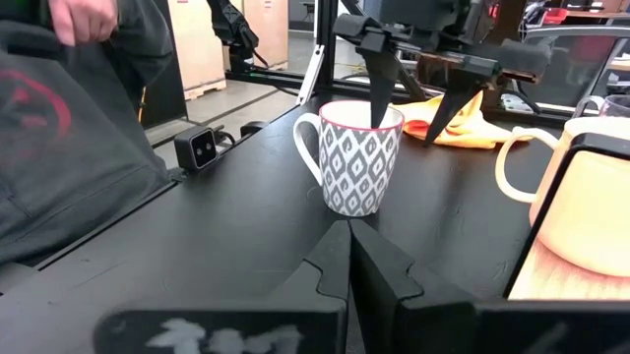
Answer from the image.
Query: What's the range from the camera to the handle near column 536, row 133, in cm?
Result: 23.9 cm
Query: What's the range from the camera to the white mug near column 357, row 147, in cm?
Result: 29.3 cm
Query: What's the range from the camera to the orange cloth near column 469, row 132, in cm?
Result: 52.5 cm
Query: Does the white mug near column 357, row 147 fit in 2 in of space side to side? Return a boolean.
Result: False
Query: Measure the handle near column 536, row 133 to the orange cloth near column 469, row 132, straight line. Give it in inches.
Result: 11.9 in
